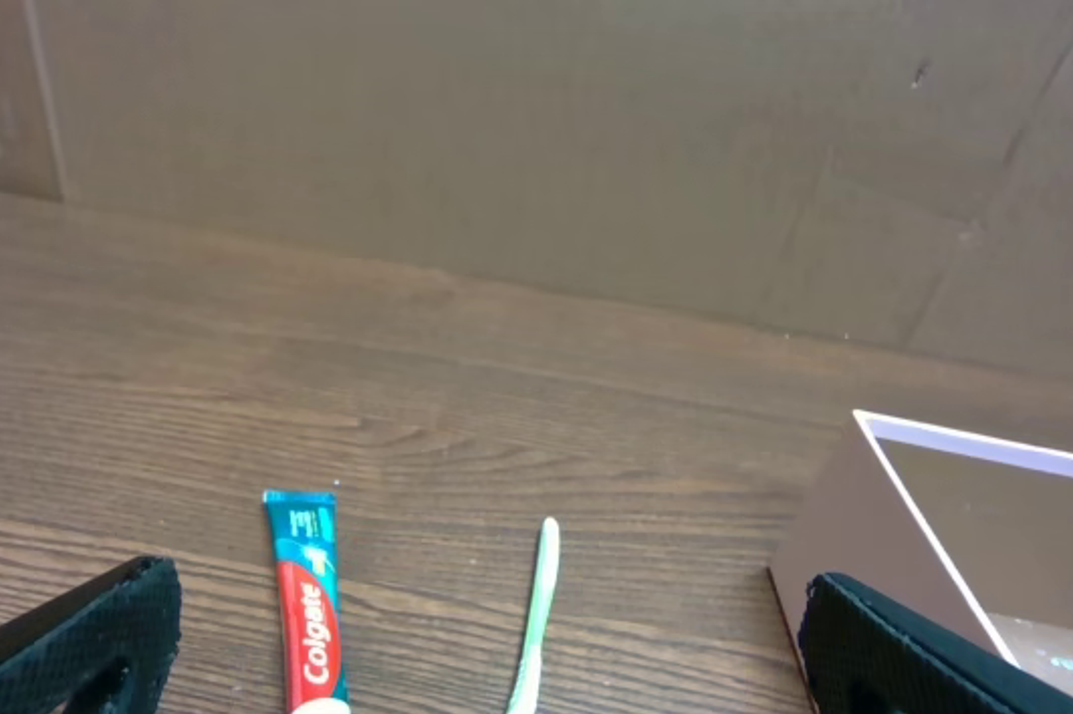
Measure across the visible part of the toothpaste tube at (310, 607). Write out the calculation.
Real size ≈ 2.3 cm
Opposite edges: (281, 610), (339, 605)
Size in the image = √((339 - 281)² + (610 - 605)²) = 58 px
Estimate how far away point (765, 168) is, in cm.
54.7
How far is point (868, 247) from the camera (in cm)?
57.5
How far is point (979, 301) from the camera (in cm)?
59.2
